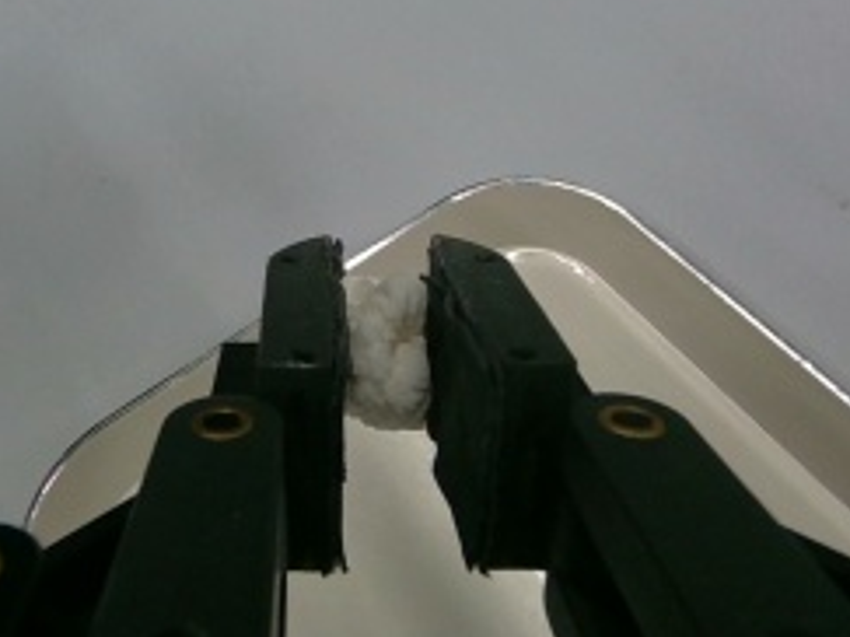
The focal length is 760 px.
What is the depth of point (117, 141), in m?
0.235
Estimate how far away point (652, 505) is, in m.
0.057
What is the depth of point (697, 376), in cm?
15.7
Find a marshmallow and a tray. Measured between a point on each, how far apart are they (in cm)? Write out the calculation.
Marshmallow: at (386, 400), depth ≈ 9.1 cm
Tray: at (669, 344), depth ≈ 16.2 cm
Offset in the image plane ≈ 6.7 cm
Depth offset = 16.2 − 9.1 = 7.1 cm
Straight-line distance = √(offset in the image plane² + depth offset²) = √(6.7² + 7.1²) = 9.8 cm
